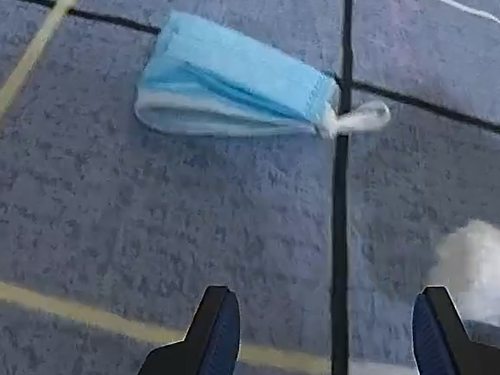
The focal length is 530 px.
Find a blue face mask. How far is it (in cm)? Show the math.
Position in the image: (206, 80)
Edge pixels: (148, 62), (336, 135)
Apparent size = √((336 − 148)² + (135 − 62)²) = 202 px
Real size ≈ 9.4 cm
Depth = focal length × real size ÷ apparent size = 530 × 9.4 ÷ 202 = 24.7 cm
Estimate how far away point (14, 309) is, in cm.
15.9
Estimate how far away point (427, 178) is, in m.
0.272
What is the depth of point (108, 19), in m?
0.261
